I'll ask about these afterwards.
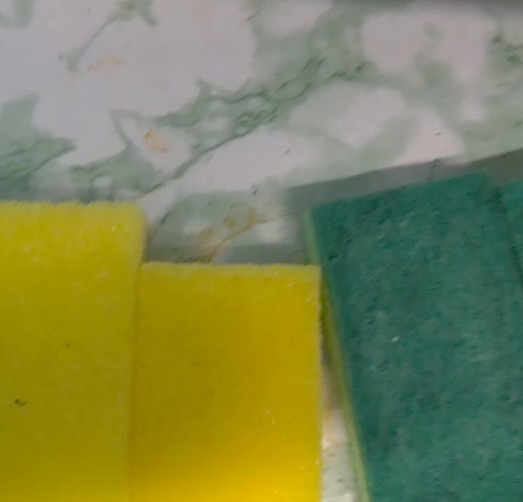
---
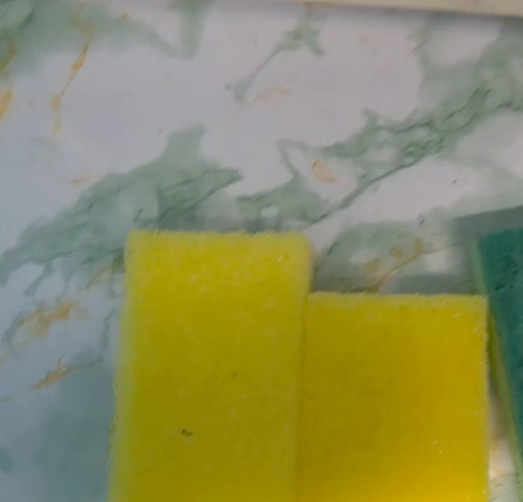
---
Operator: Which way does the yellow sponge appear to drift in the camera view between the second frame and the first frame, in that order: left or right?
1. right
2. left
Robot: 2
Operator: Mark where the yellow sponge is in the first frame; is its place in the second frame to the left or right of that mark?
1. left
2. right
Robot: 2
